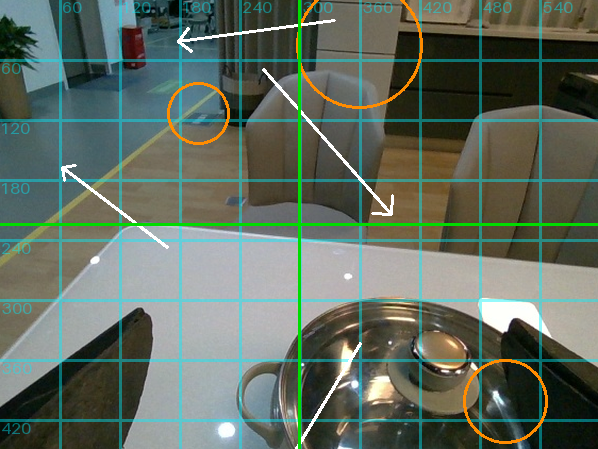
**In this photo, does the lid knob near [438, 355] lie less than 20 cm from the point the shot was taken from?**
No.

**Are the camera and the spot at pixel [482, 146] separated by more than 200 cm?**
No.

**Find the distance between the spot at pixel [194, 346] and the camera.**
56.7 cm.

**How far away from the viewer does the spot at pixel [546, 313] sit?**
67.2 cm.

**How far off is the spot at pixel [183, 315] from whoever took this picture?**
62.2 cm.

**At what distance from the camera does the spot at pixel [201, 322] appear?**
61.0 cm.

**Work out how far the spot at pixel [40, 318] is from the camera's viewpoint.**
59.8 cm.

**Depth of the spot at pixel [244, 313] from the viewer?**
63.3 cm.

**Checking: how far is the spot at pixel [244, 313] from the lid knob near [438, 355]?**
37.4 cm.

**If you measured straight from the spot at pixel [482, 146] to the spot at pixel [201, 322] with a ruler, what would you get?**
87.4 cm.

